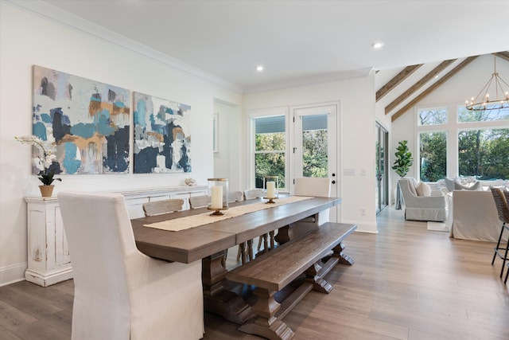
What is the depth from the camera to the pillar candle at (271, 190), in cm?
305.9
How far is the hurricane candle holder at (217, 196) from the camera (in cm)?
217.8
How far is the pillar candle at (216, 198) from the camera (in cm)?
216.6
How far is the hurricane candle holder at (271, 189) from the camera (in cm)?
306.4
